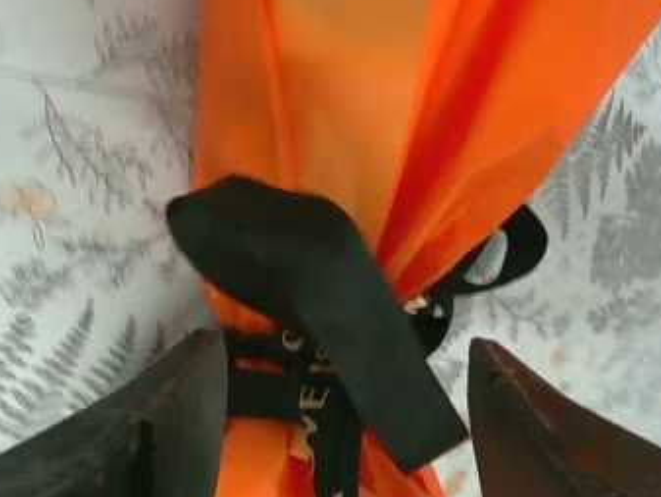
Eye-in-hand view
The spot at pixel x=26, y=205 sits 24.2 centimeters from the camera.
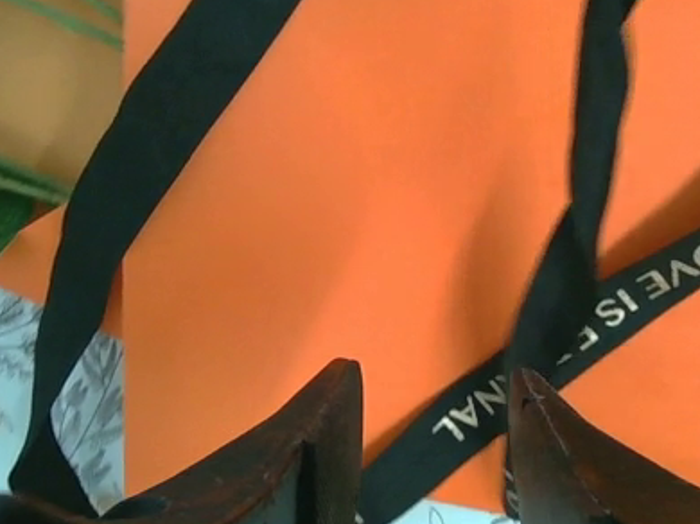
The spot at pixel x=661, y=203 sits 21.7 centimeters from the camera.
